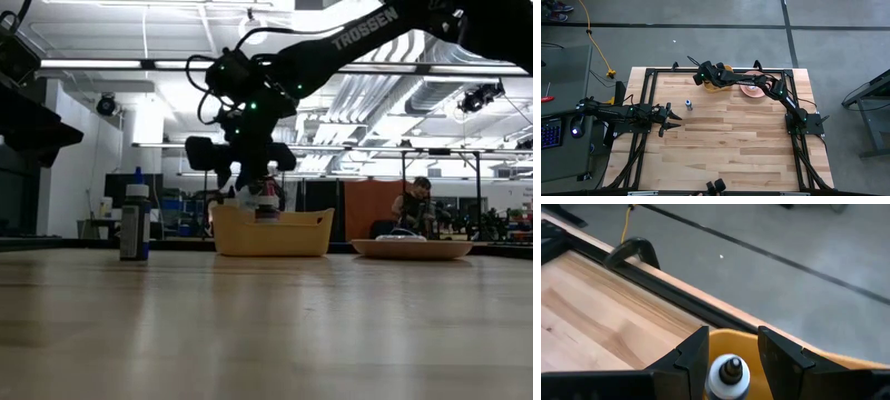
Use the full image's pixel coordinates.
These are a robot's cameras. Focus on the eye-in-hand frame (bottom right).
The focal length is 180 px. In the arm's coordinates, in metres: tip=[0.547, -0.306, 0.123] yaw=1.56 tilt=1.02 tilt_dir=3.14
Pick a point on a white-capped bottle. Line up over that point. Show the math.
White-capped bottle: pixel (728, 374)
Going straight down, the gripper lands at: (728, 381)
Gap right in the image ≈ -0.005 m
Gap up in the image ≈ -0.022 m, after correcting for the viewing angle (in raw pixels, the point is above the landing spot)
Image right, in the arm's axes = (cos(yaw), sin(yaw)) = (cos(1.56), sin(1.56)) = (0.011, 1.000)
Image up, in the arm's axes = (-sin(yaw), cos(yaw)) = (-1.000, 0.011)
Move = gap right × image right + gap up × image up = -0.005 × (0.011, 1.000) + (-0.022) × (-1.000, 0.011) = (0.022, -0.005) m
New position = tip + move = (0.547, -0.306) + (0.022, -0.005) = (0.569, -0.311) m
Length of the move = √(0.022² + (-0.005)²) = 0.023 m
Lined up before moving (within 0.02 m)? 0.023 ≥ 0.02, so no
